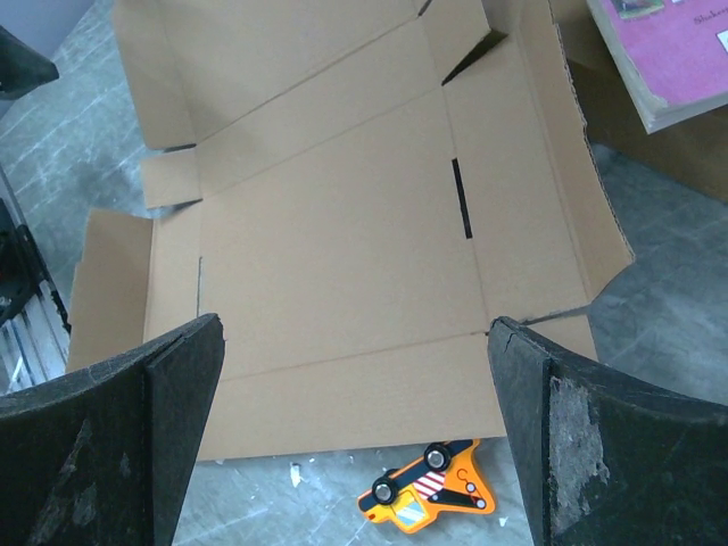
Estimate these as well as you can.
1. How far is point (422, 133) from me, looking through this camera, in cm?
About 32.0 centimetres.
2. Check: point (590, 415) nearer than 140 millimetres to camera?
Yes.
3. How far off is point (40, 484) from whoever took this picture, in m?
About 0.068 metres.
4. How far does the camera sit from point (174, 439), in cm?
About 11.3 centimetres.
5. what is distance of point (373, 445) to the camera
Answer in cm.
About 27.7 centimetres.
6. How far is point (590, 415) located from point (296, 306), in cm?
About 28.3 centimetres.
